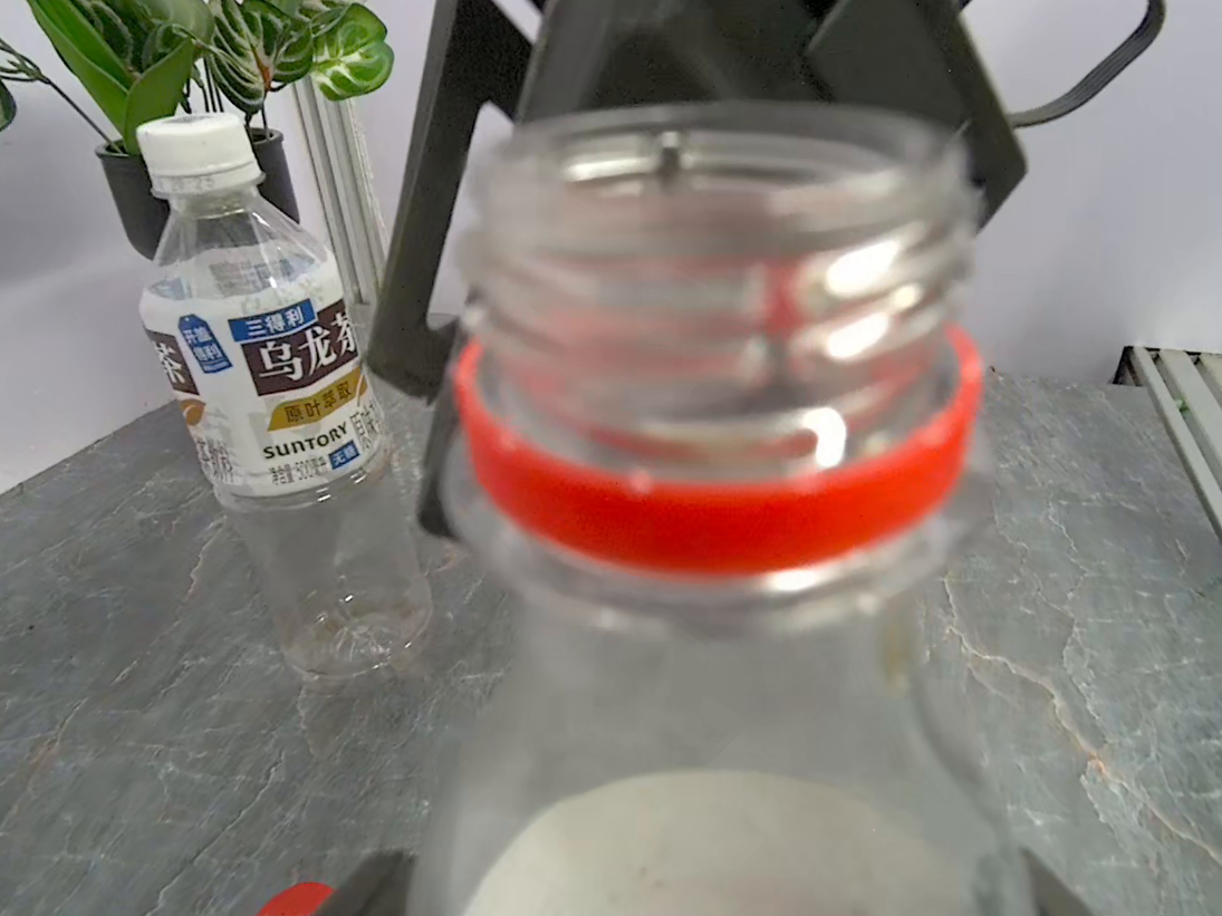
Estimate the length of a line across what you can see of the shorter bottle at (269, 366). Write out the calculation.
Actual size ≈ 21.2 cm
Edges: (168, 118), (389, 658)
Size in pixels = sqrt((389 - 168)^2 + (658 - 118)^2) = 583 px
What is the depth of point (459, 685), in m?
0.329
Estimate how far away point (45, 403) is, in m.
0.517
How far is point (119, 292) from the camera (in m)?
0.555
